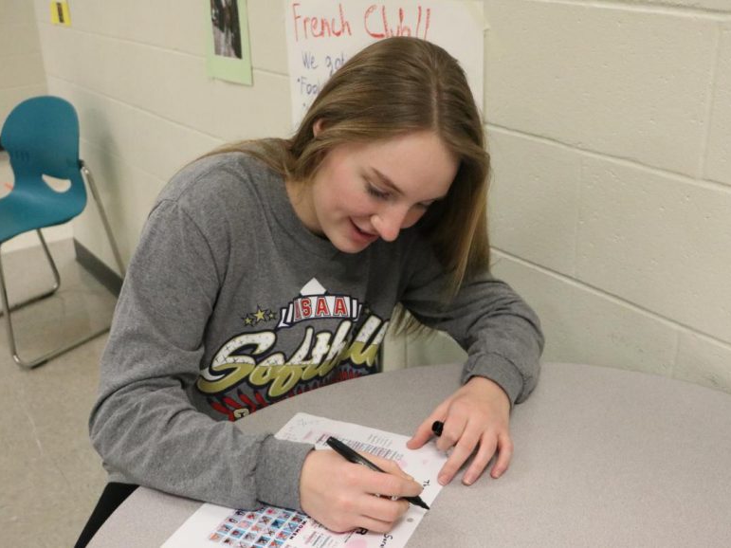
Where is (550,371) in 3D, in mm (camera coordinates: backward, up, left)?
(-1081, -142, -270)

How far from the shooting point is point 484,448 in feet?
2.80

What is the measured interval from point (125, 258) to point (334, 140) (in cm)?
228

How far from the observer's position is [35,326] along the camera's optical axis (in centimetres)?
282

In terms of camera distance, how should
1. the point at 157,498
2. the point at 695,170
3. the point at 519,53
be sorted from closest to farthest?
1. the point at 157,498
2. the point at 695,170
3. the point at 519,53

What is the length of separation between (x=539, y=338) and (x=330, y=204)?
38 centimetres

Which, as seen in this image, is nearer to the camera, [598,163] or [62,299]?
[598,163]

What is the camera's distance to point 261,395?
114 centimetres

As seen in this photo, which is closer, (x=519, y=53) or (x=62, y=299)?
(x=519, y=53)

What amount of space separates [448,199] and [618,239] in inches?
10.3

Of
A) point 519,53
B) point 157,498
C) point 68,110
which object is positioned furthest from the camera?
point 68,110

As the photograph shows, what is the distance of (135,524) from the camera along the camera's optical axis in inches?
30.2

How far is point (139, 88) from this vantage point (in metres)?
2.40

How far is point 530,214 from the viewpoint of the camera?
1.25 meters

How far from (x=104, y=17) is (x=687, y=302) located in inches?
83.7

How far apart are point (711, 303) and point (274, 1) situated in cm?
114

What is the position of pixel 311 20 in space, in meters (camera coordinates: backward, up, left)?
(-1.53, 0.53, 0.11)

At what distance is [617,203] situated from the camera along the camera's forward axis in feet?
3.61

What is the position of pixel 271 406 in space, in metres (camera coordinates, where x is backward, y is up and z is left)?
(-0.99, -0.18, 0.13)

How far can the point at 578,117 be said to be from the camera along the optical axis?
1099 millimetres

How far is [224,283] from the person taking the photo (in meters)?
1.01

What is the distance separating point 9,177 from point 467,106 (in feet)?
13.9

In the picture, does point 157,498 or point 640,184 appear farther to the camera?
point 640,184
